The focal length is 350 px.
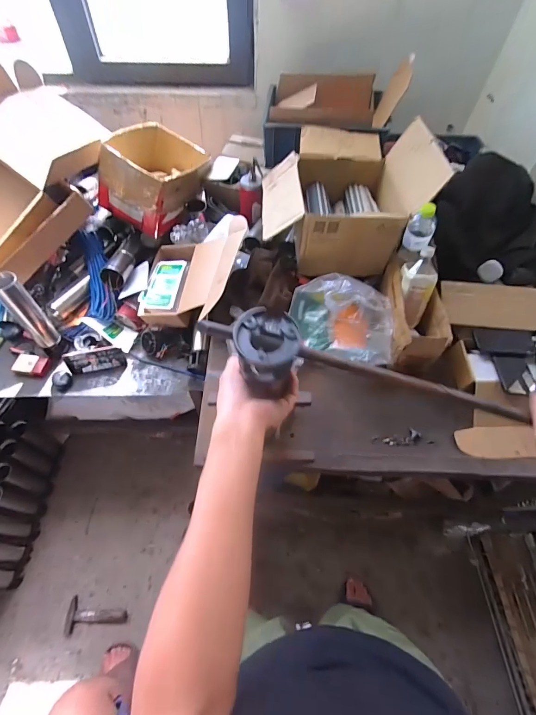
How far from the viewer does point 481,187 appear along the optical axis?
1023 mm

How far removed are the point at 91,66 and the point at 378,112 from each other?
1.109m

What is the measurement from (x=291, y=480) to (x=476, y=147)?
1.461 meters

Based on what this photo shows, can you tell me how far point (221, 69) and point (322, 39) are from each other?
41.2 centimetres

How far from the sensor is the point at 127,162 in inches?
40.30

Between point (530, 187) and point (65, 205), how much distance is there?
135.4cm

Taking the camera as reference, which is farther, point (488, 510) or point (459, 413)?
point (488, 510)

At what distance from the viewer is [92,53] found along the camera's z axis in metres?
1.316

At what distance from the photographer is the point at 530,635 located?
1020 millimetres

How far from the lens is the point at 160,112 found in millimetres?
1408

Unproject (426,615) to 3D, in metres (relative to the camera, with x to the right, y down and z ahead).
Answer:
(0.591, 0.961, 1.300)

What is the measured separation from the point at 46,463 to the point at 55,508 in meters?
0.185

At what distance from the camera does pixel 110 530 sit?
55.58 inches

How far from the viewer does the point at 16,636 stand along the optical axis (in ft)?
3.966

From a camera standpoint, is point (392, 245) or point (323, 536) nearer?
point (392, 245)

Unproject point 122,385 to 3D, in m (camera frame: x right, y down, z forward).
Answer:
(-0.436, 0.085, 1.044)

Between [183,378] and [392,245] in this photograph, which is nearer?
[392,245]

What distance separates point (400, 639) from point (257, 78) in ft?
5.710

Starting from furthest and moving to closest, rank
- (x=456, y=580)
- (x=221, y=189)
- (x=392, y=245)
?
1. (x=456, y=580)
2. (x=221, y=189)
3. (x=392, y=245)

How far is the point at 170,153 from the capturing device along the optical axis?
1.330 meters

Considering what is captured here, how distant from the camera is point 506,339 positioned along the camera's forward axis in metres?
0.955

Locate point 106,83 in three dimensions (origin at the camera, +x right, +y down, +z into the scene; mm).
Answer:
(-648, -1102, 1401)

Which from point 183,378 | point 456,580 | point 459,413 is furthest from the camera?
point 456,580
